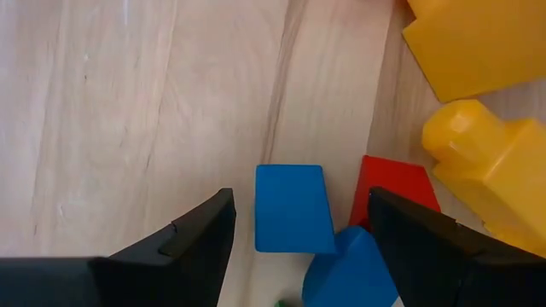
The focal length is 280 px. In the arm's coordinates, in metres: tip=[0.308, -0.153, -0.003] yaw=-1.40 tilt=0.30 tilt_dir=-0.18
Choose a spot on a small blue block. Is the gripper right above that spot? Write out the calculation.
Small blue block: pixel (290, 207)
Where the gripper would land: (300, 204)
Gap right in the image ≈ -0.007 m
Gap up in the image ≈ 0.001 m
Image right, in the arm's axes = (cos(yaw), sin(yaw)) = (cos(-1.40), sin(-1.40)) = (0.170, -0.985)
Image up, in the arm's axes = (-sin(yaw), cos(yaw)) = (0.985, 0.170)
Move = gap right × image right + gap up × image up = -0.007 × (0.170, -0.985) + 0.001 × (0.985, 0.170) = (0.000, 0.007) m
Goal = tip + move = (0.308, -0.153) + (0.000, 0.007) = (0.308, -0.146) m
Distance to move = √(0.000² + 0.007²) = 0.007 m
Lined up (within 0.02 m)? 0.007 < 0.02, so yes
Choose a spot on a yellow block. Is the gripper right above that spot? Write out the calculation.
Yellow block: pixel (478, 38)
Where the gripper would land: (300, 204)
Gap right in the image ≈ 0.060 m
Gap up in the image ≈ 0.061 m
Image right, in the arm's axes = (cos(yaw), sin(yaw)) = (cos(-1.40), sin(-1.40)) = (0.170, -0.985)
Image up, in the arm's axes = (-sin(yaw), cos(yaw)) = (0.985, 0.170)
Move = gap right × image right + gap up × image up = 0.060 × (0.170, -0.985) + 0.061 × (0.985, 0.170) = (0.070, -0.049) m
Goal = tip + move = (0.308, -0.153) + (0.070, -0.049) = (0.378, -0.202) m
Distance to move = √(0.070² + (-0.049)²) = 0.085 m
Lined up (within 0.02 m)? 0.085 ≥ 0.02, so no
